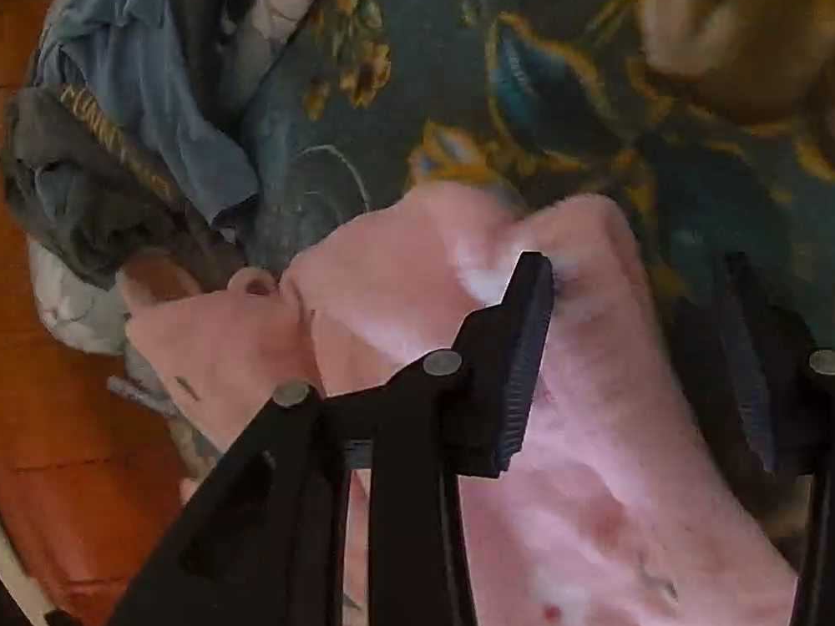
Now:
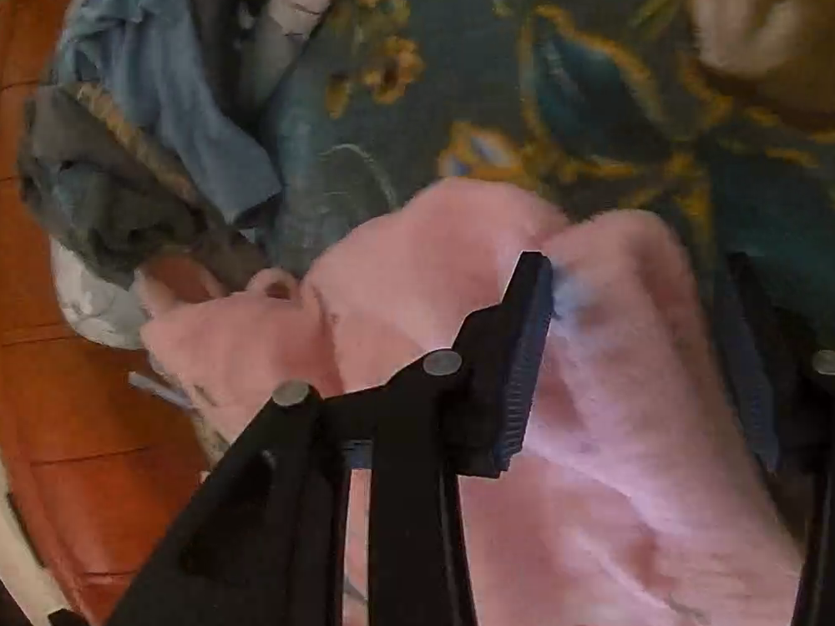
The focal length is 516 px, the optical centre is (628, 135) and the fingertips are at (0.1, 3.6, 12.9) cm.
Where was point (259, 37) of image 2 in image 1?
[240, 42]
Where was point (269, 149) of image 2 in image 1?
[248, 151]
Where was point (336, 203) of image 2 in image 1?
[313, 202]
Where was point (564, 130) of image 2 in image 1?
[523, 128]
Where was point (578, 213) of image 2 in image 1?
[536, 202]
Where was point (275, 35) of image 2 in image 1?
[255, 40]
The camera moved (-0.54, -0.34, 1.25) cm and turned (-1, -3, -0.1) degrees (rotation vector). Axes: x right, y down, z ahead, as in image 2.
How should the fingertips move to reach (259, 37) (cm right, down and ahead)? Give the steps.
Match in image 1: (240, 42)
Lens distortion: too large to triangulate
Depth ≈ 23.2 cm
Right of the camera ≈ -20.8 cm
Down from the camera ≈ -5.5 cm
From the fingertips = (right, down, depth) - fingertips = (-20.8, -5.5, 23.2) - (0.1, 3.6, 12.9) = (-20.9, -9.1, 10.3) cm
If I closed now, would that point be between the fingertips? no
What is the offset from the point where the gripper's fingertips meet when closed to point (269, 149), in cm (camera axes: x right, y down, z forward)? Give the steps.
Match in image 1: (248, 151)
Lens distortion: too large to triangulate
Depth ≈ 26.8 cm
Right of the camera ≈ -22.7 cm
Down from the camera ≈ 0.9 cm
From the fingertips = (right, down, depth) - fingertips = (-22.7, 0.9, 26.8) - (0.1, 3.6, 12.9) = (-22.8, -2.7, 13.9) cm
If I closed now, would that point be between the fingertips? no
